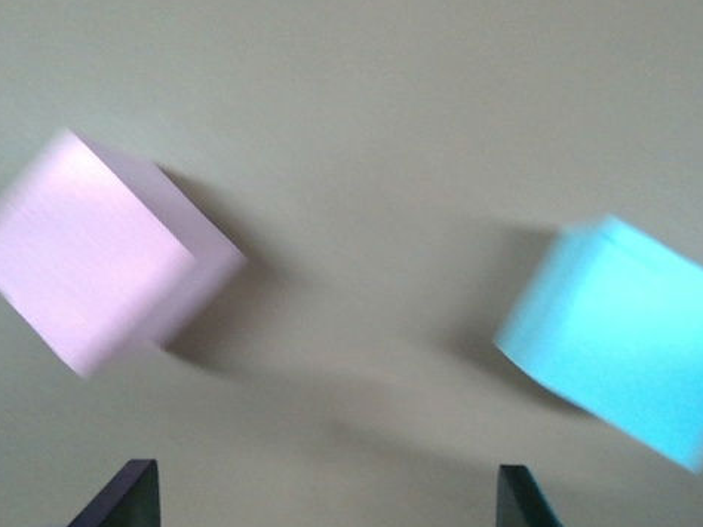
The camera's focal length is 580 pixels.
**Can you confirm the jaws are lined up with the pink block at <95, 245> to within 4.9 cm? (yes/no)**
no

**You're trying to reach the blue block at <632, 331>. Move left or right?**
Right for the blue block at <632, 331>.

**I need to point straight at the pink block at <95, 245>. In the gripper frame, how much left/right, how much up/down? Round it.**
Go 8 cm to the left and 7 cm up.

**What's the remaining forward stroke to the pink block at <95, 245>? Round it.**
Approx. 4 cm.

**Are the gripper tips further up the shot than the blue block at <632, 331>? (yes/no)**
No.

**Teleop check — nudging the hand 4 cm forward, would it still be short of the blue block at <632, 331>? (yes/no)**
no

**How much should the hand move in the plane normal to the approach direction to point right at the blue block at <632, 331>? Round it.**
In gripper coordinates, pointing the fingers straight at the blue block at <632, 331> calls for a shift of 10 cm to the right and 4 cm up.

